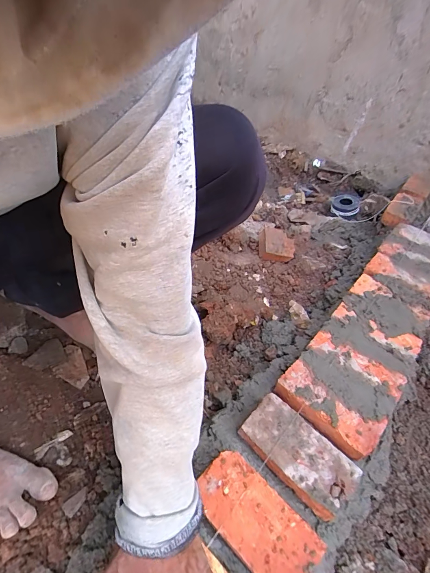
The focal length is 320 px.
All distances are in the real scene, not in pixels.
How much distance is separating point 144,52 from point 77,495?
19.67 inches

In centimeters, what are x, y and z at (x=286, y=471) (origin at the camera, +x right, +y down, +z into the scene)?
(9.3, 24.0, 41.2)

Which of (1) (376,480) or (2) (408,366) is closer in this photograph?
(1) (376,480)

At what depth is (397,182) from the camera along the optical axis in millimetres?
1088

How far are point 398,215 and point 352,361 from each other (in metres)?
0.571

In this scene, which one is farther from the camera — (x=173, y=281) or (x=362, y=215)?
(x=362, y=215)

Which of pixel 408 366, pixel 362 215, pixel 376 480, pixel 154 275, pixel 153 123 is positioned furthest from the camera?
pixel 362 215

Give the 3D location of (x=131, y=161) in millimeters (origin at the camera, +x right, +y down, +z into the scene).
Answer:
(-53, -80, 203)

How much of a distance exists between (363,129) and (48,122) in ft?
4.082

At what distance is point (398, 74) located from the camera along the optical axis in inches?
37.55

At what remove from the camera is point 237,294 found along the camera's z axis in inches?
25.89

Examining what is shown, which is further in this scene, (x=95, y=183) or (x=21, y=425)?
(x=21, y=425)

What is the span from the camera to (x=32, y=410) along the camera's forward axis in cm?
48.0

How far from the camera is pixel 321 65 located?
3.621 ft

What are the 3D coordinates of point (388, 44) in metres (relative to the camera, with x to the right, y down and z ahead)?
(0.511, -0.711, 0.933)

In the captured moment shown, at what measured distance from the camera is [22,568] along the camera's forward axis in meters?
0.371

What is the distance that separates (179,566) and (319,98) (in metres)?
1.329

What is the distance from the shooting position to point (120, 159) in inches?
7.99

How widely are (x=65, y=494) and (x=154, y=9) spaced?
20.77 inches

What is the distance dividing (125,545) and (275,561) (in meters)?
0.177

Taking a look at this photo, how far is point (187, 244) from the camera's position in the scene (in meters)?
0.250

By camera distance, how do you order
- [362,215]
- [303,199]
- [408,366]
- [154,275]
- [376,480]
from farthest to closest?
1. [303,199]
2. [362,215]
3. [408,366]
4. [376,480]
5. [154,275]

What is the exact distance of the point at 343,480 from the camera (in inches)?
16.19
